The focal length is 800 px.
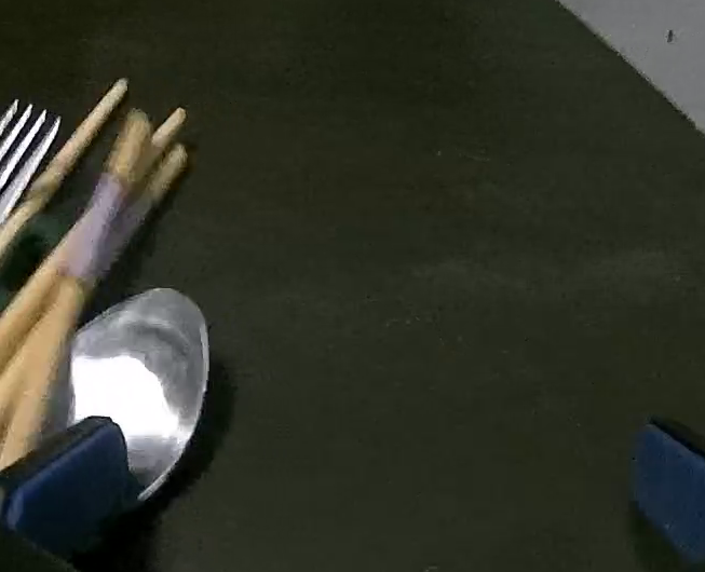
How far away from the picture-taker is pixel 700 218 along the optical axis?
0.902 feet

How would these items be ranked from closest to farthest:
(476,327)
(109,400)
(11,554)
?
(11,554) → (109,400) → (476,327)

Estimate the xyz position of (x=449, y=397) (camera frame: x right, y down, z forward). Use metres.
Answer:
(0.024, 0.028, 0.196)

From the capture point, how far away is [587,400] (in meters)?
0.201

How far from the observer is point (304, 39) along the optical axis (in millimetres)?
338

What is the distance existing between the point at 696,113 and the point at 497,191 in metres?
0.138

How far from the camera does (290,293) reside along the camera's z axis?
216 millimetres

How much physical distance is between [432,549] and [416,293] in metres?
0.081

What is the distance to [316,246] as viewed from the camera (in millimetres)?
233

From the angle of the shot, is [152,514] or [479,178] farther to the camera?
[479,178]

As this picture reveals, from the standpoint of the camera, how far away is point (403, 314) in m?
0.217

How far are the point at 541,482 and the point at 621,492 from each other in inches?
0.79

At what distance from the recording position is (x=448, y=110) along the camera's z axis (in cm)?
30.7

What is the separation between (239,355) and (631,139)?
199mm

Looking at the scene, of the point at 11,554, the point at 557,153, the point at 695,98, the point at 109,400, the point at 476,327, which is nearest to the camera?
the point at 11,554

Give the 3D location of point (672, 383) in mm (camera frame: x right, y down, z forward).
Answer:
(88, 28, 209)

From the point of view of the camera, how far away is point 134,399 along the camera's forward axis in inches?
6.21

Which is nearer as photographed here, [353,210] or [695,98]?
[353,210]

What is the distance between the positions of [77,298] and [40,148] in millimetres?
85

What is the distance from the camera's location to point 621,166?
0.295m

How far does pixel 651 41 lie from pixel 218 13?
0.688 feet

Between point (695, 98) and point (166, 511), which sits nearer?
point (166, 511)

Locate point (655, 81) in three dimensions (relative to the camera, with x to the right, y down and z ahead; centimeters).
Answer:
(14.8, -9.9, 36.4)
